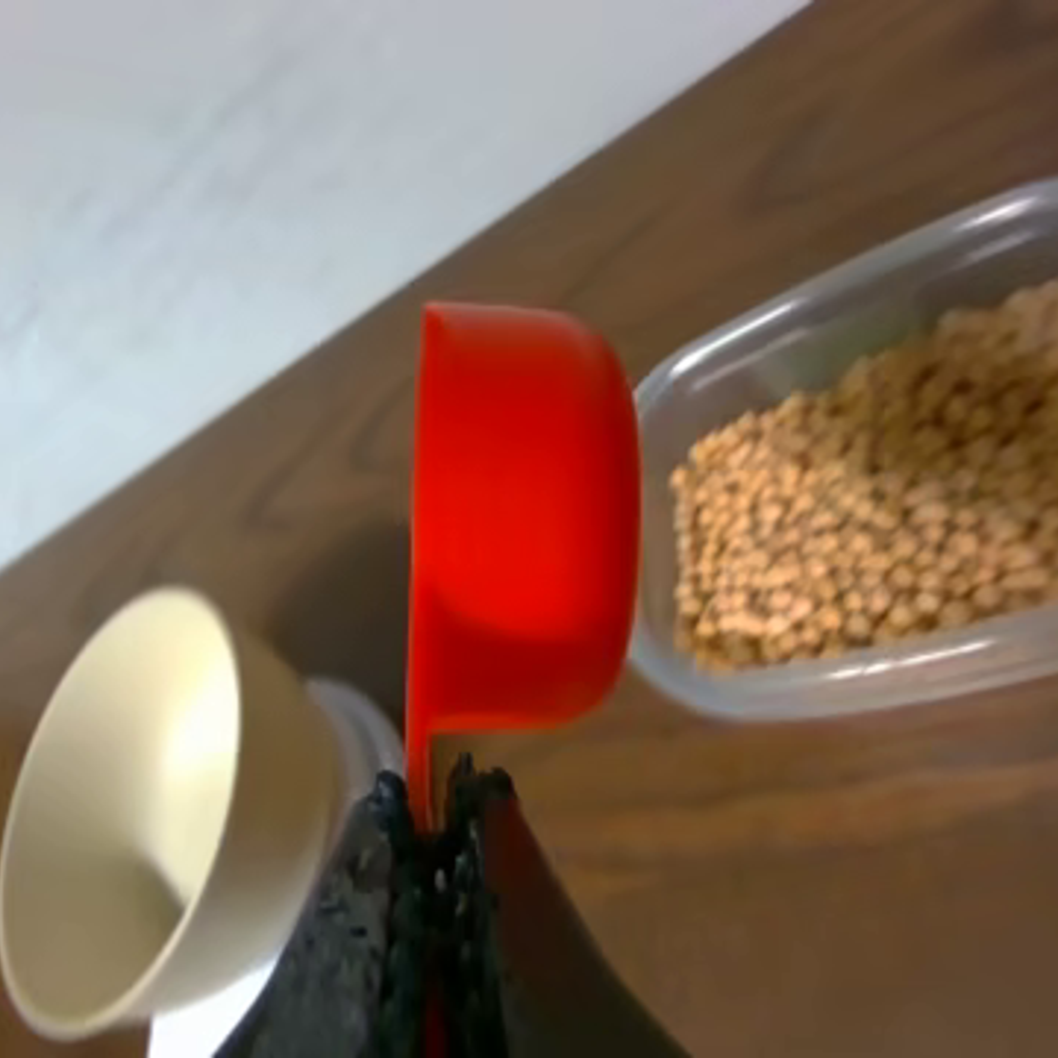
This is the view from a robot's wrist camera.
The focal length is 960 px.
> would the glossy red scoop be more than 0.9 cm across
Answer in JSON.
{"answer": true}
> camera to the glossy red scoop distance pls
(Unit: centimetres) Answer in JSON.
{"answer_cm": 9.1}
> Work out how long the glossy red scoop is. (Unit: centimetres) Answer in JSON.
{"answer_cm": 4.4}
